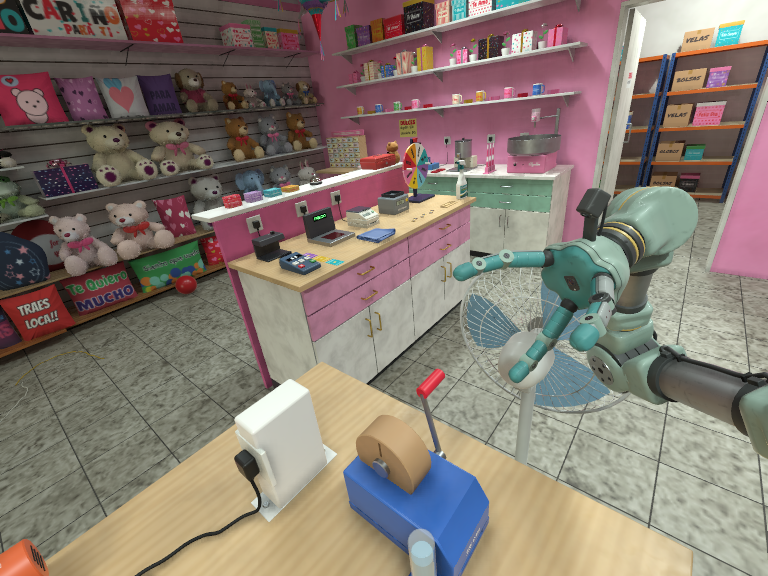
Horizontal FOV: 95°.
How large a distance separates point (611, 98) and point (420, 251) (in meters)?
2.357

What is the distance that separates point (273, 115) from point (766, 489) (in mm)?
5237

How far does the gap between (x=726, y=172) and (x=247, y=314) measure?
20.803 ft

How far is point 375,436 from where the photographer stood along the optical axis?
0.548 meters

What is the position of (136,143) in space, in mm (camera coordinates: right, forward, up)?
(-2520, 3597, 1471)

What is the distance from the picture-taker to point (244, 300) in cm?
200.3

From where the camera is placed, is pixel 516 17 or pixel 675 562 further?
pixel 516 17

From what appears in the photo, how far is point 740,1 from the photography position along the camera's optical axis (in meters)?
4.155

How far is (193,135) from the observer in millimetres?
3985

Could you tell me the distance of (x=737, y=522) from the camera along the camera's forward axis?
1.331 metres

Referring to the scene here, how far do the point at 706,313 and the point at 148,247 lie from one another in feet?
15.689

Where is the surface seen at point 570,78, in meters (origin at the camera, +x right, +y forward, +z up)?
(1.647, 3.121, 1.851)

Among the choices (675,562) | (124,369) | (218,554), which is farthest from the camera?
(124,369)

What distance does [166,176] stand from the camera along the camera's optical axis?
355.1cm

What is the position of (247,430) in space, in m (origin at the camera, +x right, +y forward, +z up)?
(-0.219, 0.568, -0.229)

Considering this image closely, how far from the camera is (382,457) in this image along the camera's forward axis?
1.820 ft

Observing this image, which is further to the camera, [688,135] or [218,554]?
[688,135]

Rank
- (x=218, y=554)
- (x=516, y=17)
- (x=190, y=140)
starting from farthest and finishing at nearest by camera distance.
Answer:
1. (x=190, y=140)
2. (x=516, y=17)
3. (x=218, y=554)

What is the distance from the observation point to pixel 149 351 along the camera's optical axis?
2803 mm

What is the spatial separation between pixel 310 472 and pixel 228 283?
3.575 metres

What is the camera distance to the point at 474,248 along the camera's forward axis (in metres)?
3.773

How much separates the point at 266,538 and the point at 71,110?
3994 millimetres

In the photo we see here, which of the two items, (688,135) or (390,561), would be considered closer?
(390,561)
